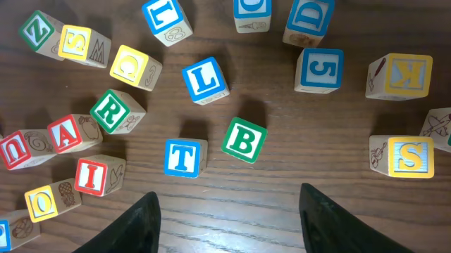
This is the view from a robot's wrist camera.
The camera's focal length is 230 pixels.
To slide the green-topped cube near (x=39, y=31) away from the yellow cube near (x=137, y=69), which way should I push it, right or left, from the camera's view?

left

After rotating the image 180 degrees, does the yellow cube near (x=137, y=69) appear to the left of the green-topped cube near (x=39, y=31)?

yes

